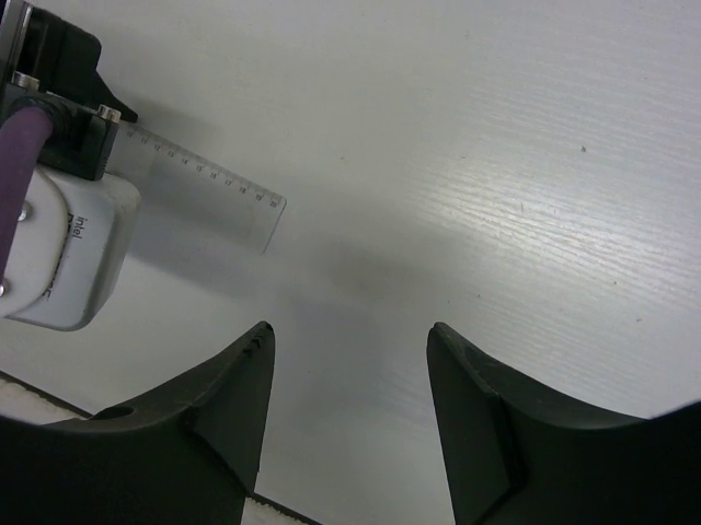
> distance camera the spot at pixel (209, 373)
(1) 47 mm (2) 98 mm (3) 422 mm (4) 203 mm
(2)
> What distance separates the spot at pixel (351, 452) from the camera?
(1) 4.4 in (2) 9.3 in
(2)
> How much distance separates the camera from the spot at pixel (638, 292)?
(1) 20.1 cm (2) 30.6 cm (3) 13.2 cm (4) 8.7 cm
(1)
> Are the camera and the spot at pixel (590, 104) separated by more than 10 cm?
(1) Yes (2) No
(1)
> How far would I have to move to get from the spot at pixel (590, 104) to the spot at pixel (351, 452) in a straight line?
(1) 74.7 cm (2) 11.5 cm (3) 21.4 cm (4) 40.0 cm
(3)
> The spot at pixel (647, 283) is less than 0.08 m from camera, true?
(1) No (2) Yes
(1)
